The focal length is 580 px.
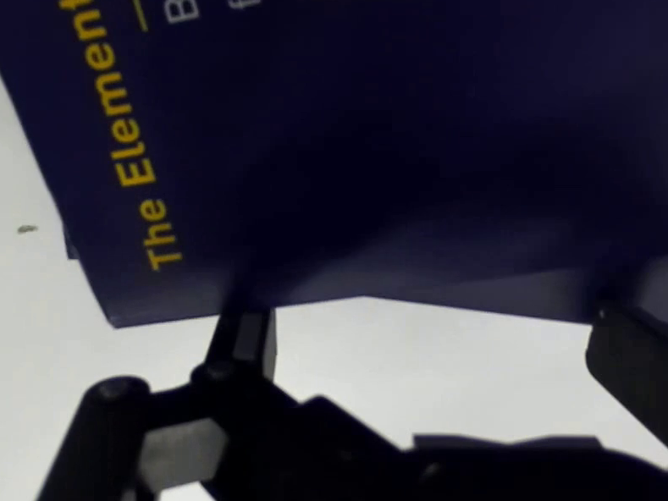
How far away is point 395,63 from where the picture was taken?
112mm

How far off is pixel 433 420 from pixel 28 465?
171 mm

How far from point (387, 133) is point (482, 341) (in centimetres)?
10.3

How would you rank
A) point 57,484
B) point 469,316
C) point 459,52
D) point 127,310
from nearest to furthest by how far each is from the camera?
point 57,484
point 459,52
point 127,310
point 469,316

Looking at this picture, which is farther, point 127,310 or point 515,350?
point 515,350

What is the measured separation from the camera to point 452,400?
0.210 metres

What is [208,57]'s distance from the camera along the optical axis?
0.368ft

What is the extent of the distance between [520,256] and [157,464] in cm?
8.7

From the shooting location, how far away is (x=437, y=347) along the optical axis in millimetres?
200

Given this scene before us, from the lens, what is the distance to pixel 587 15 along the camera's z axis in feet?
0.349

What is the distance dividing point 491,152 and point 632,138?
2.7 cm

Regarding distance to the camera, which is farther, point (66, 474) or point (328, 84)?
point (328, 84)

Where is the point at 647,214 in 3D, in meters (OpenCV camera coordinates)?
(0.066, -0.008, 0.125)

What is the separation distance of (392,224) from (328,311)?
0.244ft

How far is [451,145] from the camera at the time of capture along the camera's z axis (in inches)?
4.70

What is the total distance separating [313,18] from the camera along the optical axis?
0.108m

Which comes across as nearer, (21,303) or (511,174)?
(511,174)

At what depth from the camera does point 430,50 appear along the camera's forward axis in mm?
110

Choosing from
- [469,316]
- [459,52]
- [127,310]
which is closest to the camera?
[459,52]

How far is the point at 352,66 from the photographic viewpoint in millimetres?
112

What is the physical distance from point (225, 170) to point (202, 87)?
18mm

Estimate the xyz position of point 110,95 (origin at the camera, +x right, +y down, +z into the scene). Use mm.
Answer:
(-46, -32, 116)

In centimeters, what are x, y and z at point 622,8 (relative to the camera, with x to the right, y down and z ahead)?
(5.2, -4.4, 10.5)
